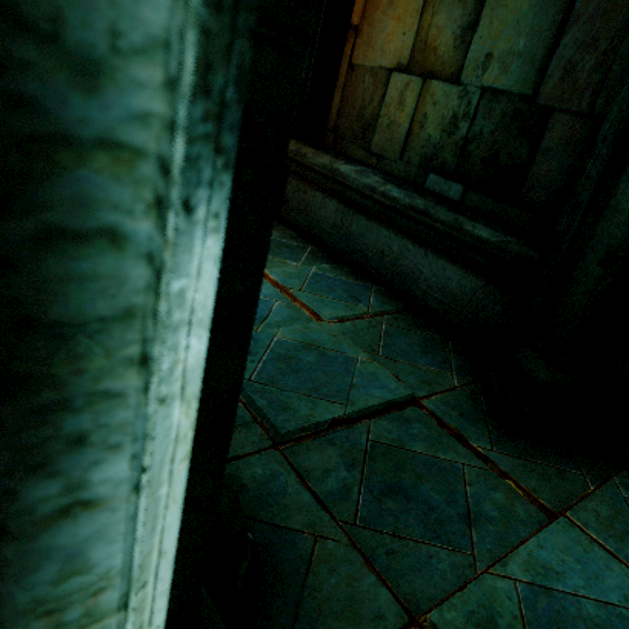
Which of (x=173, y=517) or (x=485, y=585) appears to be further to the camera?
(x=485, y=585)

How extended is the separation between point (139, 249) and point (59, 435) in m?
0.11

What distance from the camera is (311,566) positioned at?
1.80 metres

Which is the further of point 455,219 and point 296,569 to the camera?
point 455,219

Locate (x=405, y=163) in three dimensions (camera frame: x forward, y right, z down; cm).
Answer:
(465, 86, -143)

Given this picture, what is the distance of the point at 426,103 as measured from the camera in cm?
438

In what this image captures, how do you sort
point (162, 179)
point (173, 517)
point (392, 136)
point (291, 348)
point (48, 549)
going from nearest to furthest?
point (162, 179) → point (48, 549) → point (173, 517) → point (291, 348) → point (392, 136)

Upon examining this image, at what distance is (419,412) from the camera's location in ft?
9.38

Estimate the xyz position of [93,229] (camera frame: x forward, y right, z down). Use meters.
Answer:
(0.22, -0.10, -0.04)

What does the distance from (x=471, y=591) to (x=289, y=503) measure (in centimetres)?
74

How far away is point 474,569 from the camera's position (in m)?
1.99

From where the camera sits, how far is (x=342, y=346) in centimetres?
320

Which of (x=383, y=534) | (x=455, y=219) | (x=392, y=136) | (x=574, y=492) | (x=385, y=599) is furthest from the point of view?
(x=392, y=136)

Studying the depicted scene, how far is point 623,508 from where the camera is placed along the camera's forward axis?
2.43 meters

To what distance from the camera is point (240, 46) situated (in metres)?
0.28

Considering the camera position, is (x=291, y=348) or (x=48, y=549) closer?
(x=48, y=549)

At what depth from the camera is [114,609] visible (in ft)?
1.20

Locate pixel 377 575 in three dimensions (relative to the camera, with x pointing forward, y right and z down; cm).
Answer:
(183, 23, 96)

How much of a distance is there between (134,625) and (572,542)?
7.30 feet

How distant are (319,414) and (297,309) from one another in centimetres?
129

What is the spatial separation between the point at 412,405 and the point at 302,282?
1.53 meters

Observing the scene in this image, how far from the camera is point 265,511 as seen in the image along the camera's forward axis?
1970 millimetres

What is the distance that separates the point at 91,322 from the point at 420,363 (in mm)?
3201
